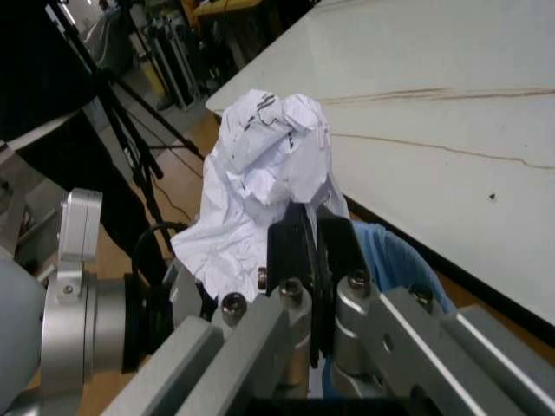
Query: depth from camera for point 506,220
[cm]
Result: I'd say 24.7 cm.
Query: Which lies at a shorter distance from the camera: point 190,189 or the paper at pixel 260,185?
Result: The paper at pixel 260,185 is closest.
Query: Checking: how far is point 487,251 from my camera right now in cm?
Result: About 23.9 cm.
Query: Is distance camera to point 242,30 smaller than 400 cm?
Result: Yes.
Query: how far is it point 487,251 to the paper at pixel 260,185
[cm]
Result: I get 21.7 cm.
